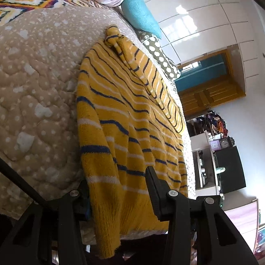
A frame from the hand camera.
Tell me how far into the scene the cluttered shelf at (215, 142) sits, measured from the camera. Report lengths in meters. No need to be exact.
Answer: 2.06 meters
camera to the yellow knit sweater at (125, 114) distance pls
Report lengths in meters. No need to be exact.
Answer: 0.16 meters
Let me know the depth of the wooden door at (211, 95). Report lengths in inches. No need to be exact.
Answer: 106 inches
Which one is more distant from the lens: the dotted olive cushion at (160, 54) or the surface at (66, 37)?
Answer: the dotted olive cushion at (160, 54)
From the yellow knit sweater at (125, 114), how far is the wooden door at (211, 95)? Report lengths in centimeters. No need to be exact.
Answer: 340 centimeters
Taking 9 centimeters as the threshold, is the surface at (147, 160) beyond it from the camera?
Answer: yes
